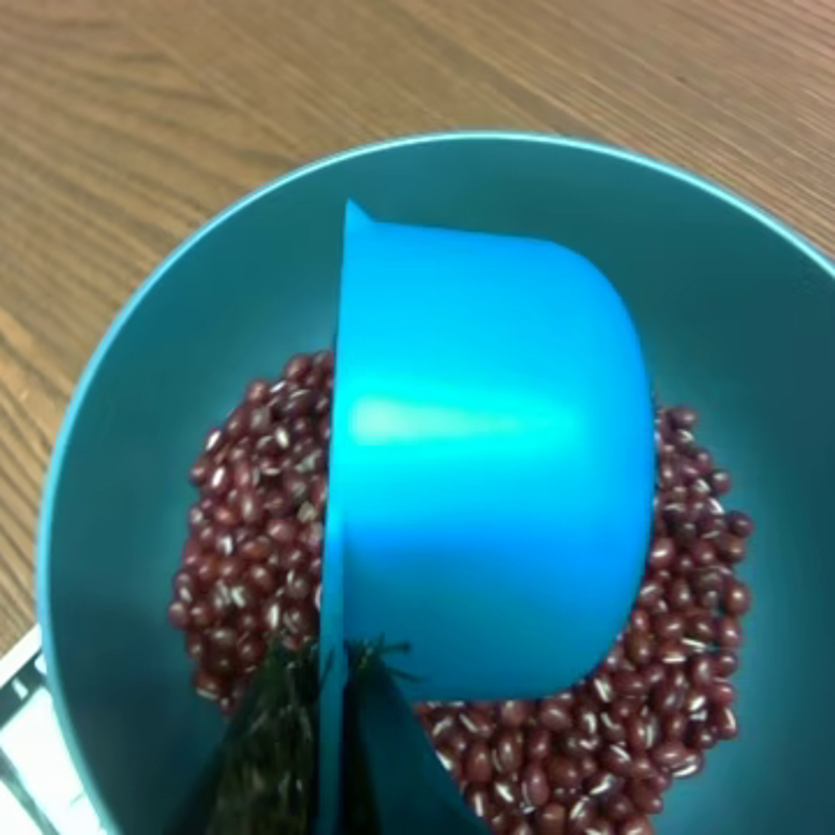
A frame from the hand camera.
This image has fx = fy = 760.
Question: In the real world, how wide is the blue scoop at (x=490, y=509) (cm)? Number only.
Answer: 4.4

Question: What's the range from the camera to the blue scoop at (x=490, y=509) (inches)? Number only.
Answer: 3.8

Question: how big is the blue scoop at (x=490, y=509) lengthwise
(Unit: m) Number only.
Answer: 0.070

